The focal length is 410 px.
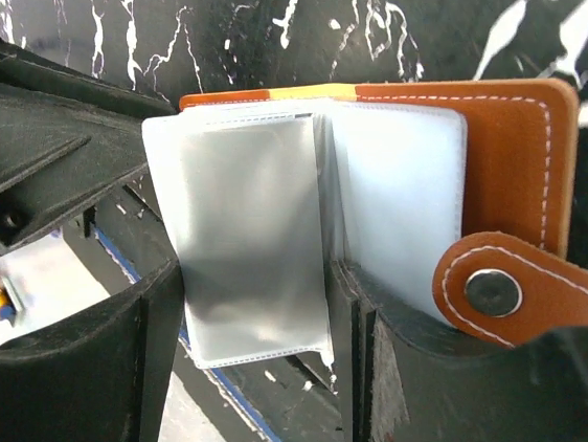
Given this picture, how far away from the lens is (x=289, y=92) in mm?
142

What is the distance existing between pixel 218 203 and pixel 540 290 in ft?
0.292

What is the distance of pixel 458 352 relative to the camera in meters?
0.065

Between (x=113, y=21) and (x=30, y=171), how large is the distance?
0.319 feet

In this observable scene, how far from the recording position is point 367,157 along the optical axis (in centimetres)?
11.8

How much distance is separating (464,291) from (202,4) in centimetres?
14.2

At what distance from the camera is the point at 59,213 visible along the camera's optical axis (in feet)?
0.542

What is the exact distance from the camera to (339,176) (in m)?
0.132

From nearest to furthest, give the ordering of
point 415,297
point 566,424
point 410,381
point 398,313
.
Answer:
point 566,424 → point 410,381 → point 398,313 → point 415,297

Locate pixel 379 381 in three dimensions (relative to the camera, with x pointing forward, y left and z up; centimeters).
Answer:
(8.6, -1.8, -3.3)

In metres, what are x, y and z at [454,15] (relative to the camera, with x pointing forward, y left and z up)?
(0.104, -0.040, 0.052)

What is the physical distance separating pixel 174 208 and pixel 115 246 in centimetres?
20.1

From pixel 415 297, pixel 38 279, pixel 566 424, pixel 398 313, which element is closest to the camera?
pixel 566 424

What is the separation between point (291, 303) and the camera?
0.477 ft

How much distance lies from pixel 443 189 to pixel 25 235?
6.25 inches

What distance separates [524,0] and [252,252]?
9.9 centimetres

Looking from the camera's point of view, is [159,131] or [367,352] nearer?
[367,352]

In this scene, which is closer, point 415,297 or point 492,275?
point 492,275

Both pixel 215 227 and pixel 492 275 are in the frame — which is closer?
pixel 492 275

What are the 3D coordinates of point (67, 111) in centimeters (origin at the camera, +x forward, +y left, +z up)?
(14.9, 8.4, 4.1)

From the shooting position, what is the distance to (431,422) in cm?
6.2

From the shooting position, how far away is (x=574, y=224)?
102 mm

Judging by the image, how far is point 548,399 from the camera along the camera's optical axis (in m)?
0.041
